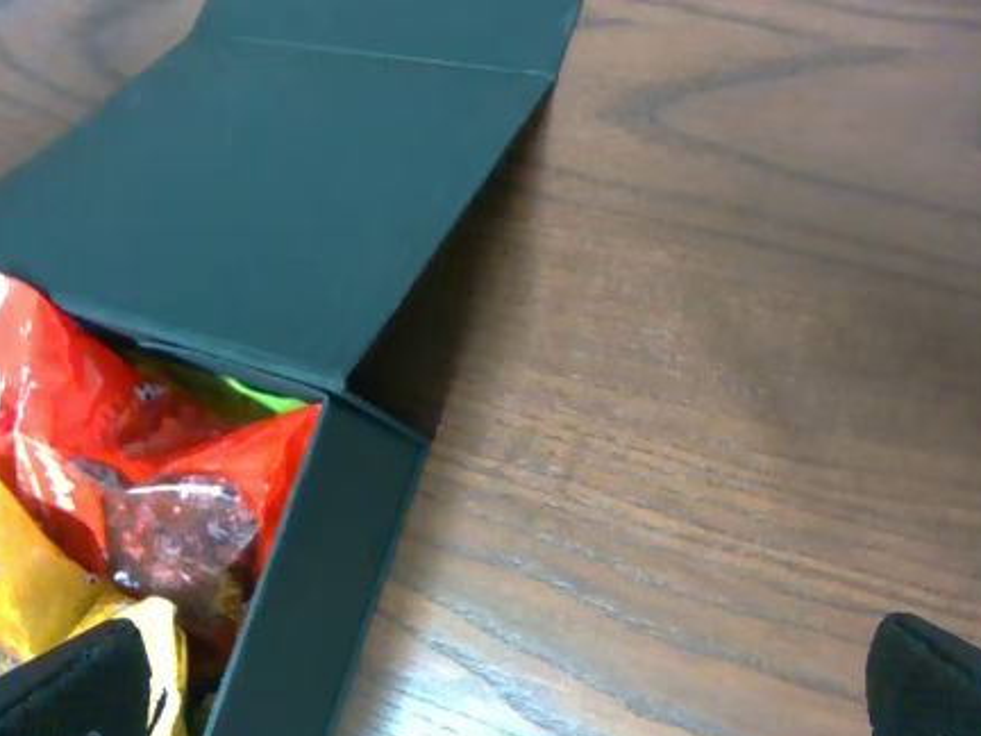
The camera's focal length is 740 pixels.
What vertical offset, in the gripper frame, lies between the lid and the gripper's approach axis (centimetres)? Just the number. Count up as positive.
2.1

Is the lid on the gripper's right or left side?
left

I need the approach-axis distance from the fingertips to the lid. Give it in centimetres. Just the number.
20.5

